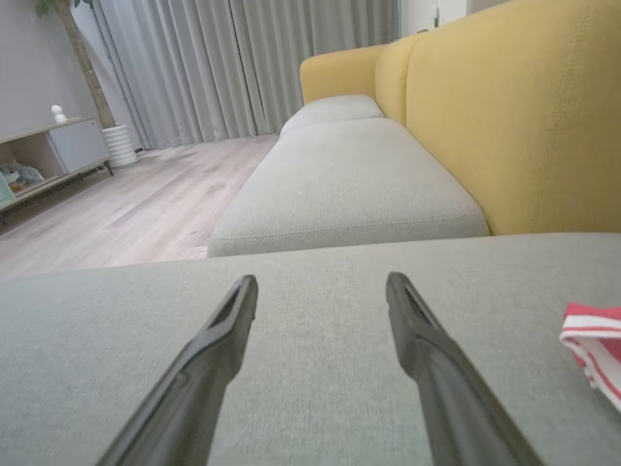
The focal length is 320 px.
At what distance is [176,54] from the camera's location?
11.023ft

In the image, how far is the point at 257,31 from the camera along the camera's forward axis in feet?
10.622

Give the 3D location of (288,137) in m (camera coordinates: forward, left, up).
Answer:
(1.323, 0.086, 0.382)

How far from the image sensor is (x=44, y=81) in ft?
8.514

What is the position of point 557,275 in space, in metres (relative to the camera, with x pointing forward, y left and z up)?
(0.324, -0.261, -0.044)

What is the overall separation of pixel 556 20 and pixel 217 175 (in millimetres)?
2206

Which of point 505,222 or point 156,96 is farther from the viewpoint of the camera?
point 156,96

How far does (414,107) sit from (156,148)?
333.5 cm

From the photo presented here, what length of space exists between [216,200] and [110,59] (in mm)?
2659

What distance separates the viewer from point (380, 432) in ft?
0.655

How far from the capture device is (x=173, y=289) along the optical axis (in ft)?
1.311

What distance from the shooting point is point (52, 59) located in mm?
2681

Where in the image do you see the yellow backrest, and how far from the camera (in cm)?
(550, 116), 45.7 cm

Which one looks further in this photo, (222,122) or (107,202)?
(222,122)

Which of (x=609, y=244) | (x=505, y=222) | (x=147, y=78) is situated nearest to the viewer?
(x=609, y=244)

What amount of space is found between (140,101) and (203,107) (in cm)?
68.8

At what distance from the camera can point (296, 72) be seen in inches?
133.10

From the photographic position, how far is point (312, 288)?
0.353 metres
